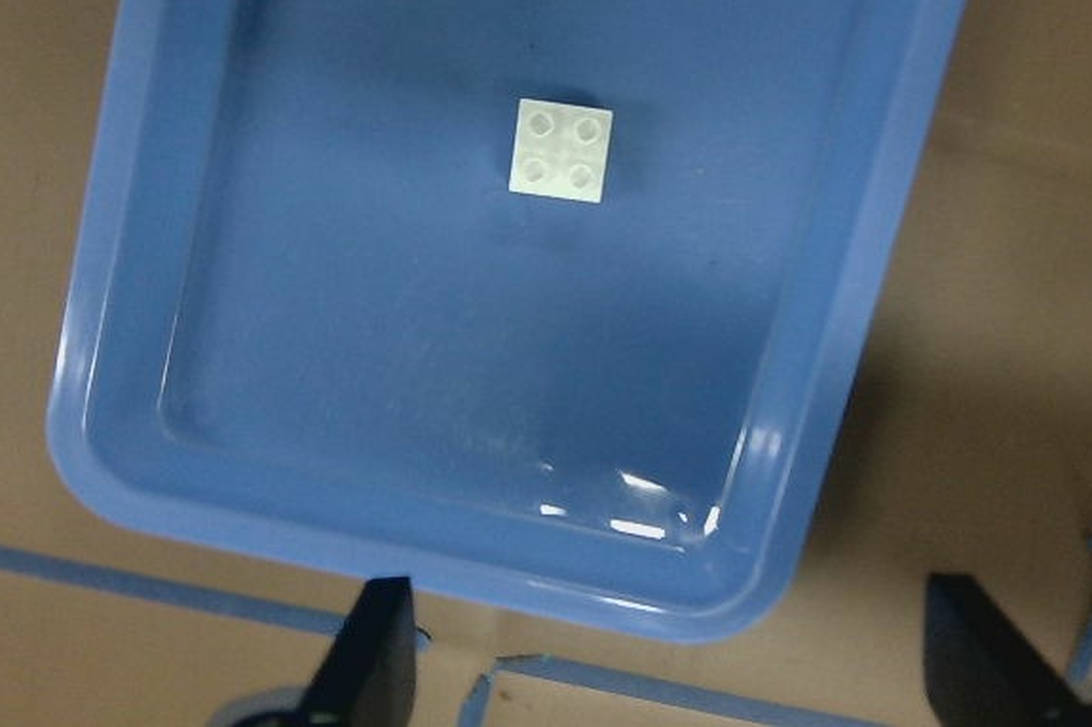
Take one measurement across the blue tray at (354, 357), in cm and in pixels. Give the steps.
Actual span ≈ 28.9 cm
Edges: (107, 93), (892, 238)
Span in pixels = √((892 − 107)² + (238 − 93)²) = 798 px
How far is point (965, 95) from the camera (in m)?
0.37
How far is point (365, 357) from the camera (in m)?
0.37
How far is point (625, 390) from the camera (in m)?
0.38
